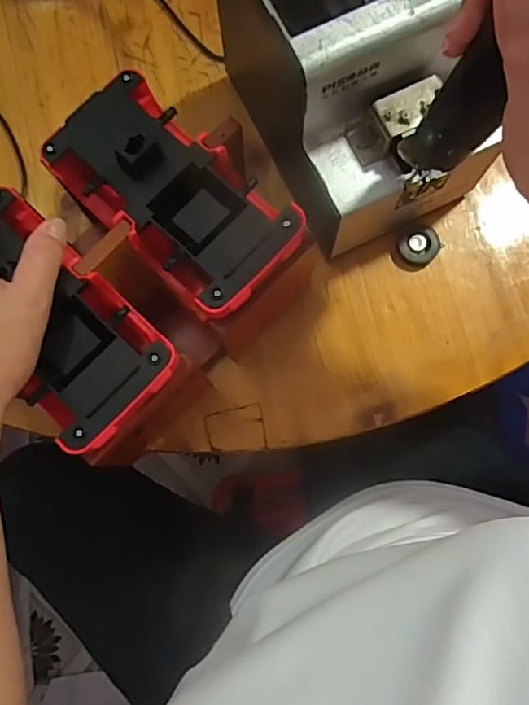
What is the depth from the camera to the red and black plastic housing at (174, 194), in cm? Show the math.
Edge pixels: (85, 100), (272, 274)
True size across the view ≈ 14.9 cm
Apparent size = √((272 - 85)² + (274 - 100)²) = 255 px
Focal length ≈ 540 px
Distance from the camera = focal length × true size / apparent size = 540 × 14.9 / 255 = 31.6 cm
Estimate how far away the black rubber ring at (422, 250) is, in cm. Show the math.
Edge pixels: (435, 231), (404, 262)
True size across the view ≈ 3.3 cm
Apparent size = √((435 - 404)² + (262 - 231)²) = 44 px
Distance from the camera = focal length × true size / apparent size = 540 × 3.3 / 44 = 40.5 cm
